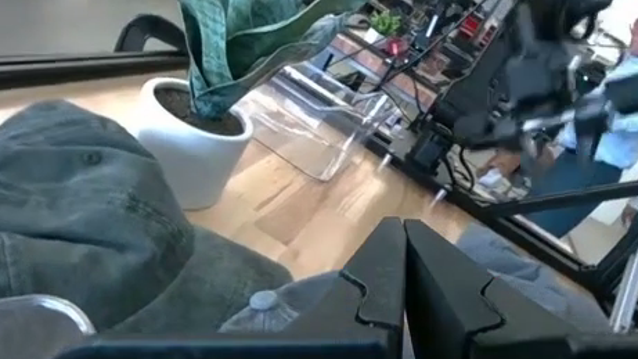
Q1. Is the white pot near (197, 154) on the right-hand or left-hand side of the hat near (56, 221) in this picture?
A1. right

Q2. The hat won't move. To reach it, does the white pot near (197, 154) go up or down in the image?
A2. down

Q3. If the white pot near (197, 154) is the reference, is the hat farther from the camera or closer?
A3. closer

